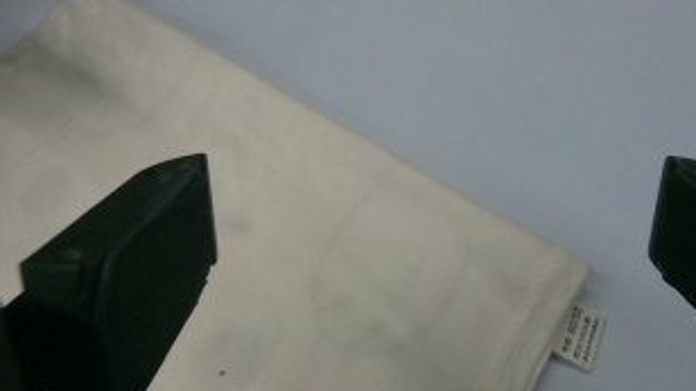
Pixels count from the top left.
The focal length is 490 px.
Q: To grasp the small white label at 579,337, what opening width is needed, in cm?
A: 1.4 centimetres
